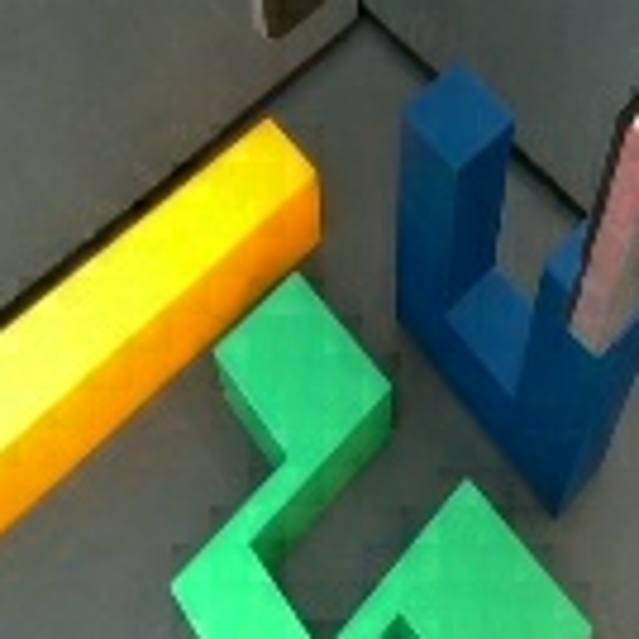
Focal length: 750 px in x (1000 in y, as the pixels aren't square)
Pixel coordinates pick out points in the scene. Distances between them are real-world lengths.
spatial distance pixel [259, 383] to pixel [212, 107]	14.2 cm
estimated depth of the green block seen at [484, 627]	25.5 cm
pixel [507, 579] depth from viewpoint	26.1 cm
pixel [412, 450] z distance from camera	31.8 cm
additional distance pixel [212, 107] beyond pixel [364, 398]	9.8 cm
